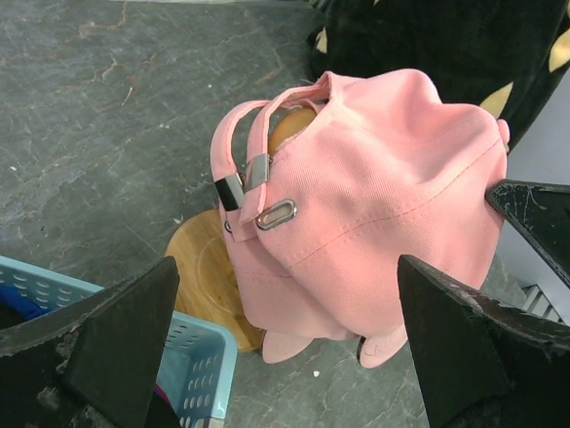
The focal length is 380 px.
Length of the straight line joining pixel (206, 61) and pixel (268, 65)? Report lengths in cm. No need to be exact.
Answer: I get 11 centimetres.
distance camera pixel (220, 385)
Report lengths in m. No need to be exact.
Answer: 0.28 metres.
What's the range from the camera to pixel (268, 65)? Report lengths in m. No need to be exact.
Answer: I'd say 0.62 metres.
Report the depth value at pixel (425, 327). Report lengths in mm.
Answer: About 116 millimetres.
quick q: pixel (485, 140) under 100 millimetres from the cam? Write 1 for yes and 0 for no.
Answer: 0
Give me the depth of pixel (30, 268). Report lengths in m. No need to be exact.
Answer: Somewhere near 0.26 metres.
